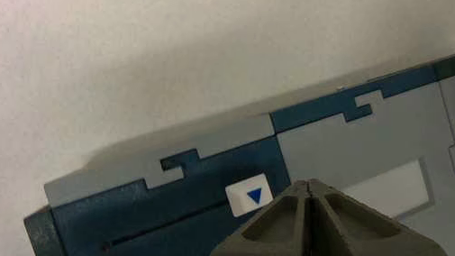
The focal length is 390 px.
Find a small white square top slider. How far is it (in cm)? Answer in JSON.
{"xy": [250, 194], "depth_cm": 16.8}
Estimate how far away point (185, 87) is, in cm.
25.6
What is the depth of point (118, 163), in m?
0.163
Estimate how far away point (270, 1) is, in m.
0.276
